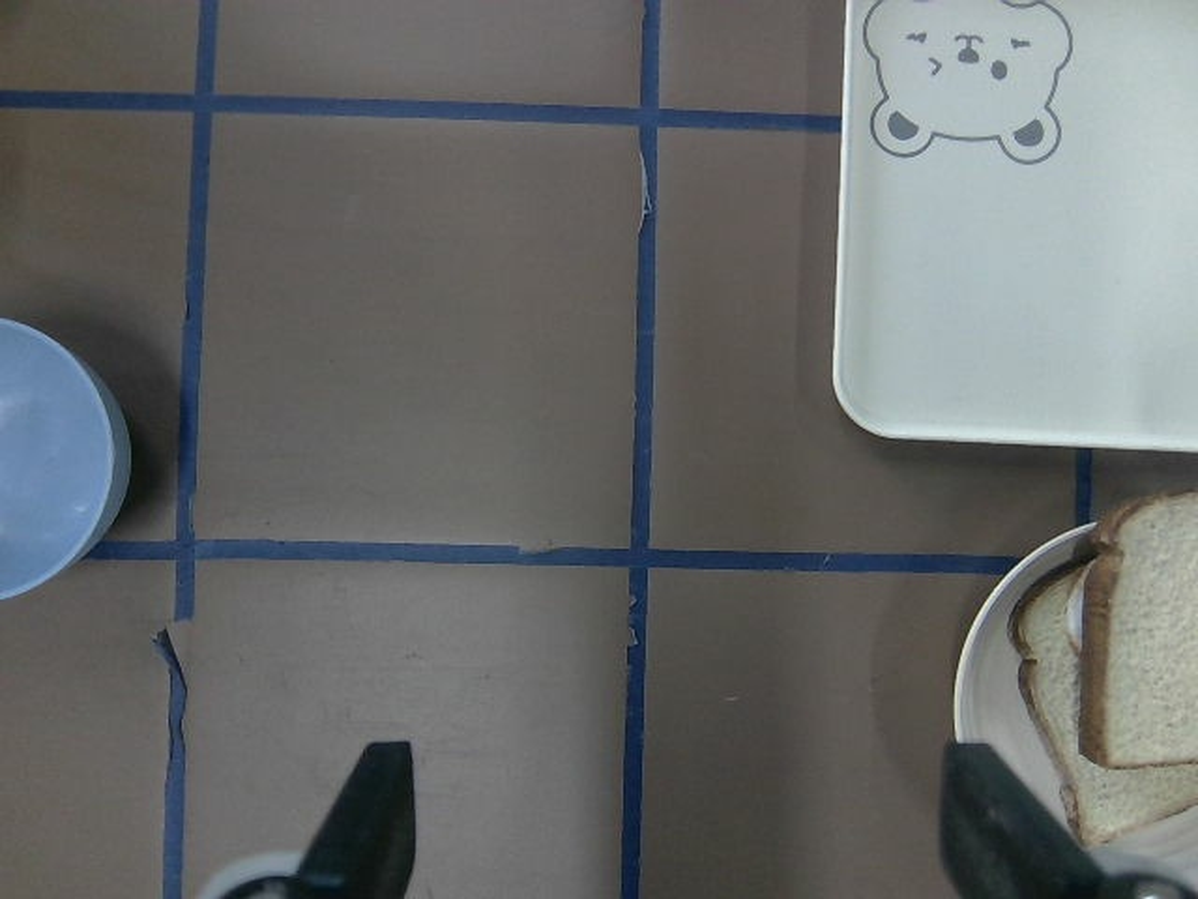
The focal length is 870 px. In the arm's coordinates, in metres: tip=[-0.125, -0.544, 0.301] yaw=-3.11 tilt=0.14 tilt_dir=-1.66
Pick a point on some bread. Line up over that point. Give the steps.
Bread: at (1137, 722)
Going straight down, the gripper lands at: (618, 577)
Error right in the picture: about 0.264 m
Error up in the picture: about -0.073 m
Picture right, in the arm's axes = (cos(yaw), sin(yaw)) = (cos(-3.11), sin(-3.11)) = (-1.000, -0.032)
Picture up, in the arm's axes = (-sin(yaw), cos(yaw)) = (0.032, -1.000)
Move = error right * picture right + error up * picture up = 0.264 * (-1.000, -0.032) + (-0.073) * (0.032, -1.000) = (-0.266, 0.065) m
Goal = tip + move = (-0.125, -0.544) + (-0.266, 0.065) = (-0.391, -0.479) m
Distance to move = sqrt((-0.266)^2 + 0.065^2) = 0.274 m
Lined up already (within 0.02 m)? 0.274 >= 0.02, so no
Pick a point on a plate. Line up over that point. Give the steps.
Plate: at (993, 716)
Going straight down, the gripper lands at: (618, 577)
Error right in the picture: about 0.202 m
Error up in the picture: about -0.076 m
Picture right, in the arm's axes = (cos(yaw), sin(yaw)) = (cos(-3.11), sin(-3.11)) = (-1.000, -0.032)
Picture up, in the arm's axes = (-sin(yaw), cos(yaw)) = (0.032, -1.000)
Move = error right * picture right + error up * picture up = 0.202 * (-1.000, -0.032) + (-0.076) * (0.032, -1.000) = (-0.204, 0.070) m
Goal = tip + move = (-0.125, -0.544) + (-0.204, 0.070) = (-0.329, -0.474) m
Distance to move = sqrt((-0.204)^2 + 0.070^2) = 0.216 m
Lined up already (within 0.02 m)? 0.216 >= 0.02, so no
